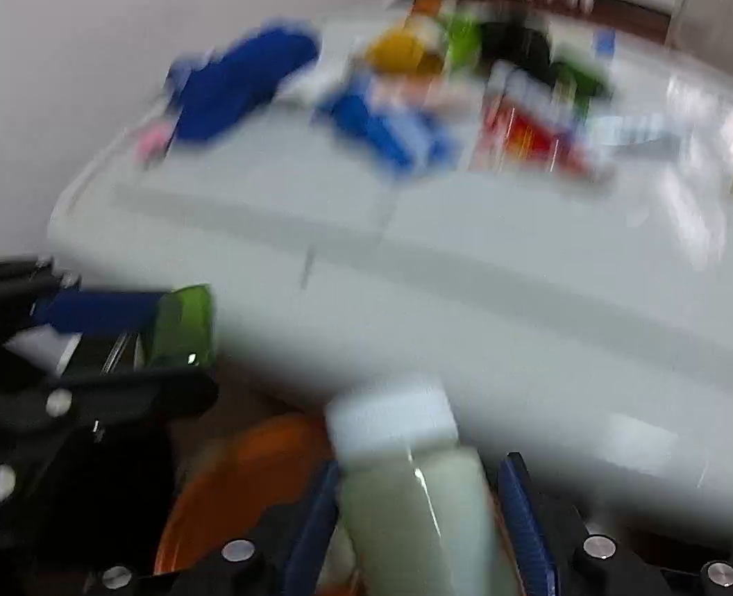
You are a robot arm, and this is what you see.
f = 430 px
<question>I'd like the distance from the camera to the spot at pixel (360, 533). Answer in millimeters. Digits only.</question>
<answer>93</answer>
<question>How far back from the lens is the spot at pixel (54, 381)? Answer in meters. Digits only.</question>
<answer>0.087</answer>
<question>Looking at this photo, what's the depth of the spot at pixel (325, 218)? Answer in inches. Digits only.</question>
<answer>9.2</answer>
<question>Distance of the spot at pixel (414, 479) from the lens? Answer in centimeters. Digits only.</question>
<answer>9.1</answer>
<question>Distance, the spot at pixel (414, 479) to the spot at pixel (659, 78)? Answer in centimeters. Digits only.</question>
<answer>43.1</answer>
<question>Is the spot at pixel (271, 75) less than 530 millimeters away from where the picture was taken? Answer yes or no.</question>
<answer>yes</answer>
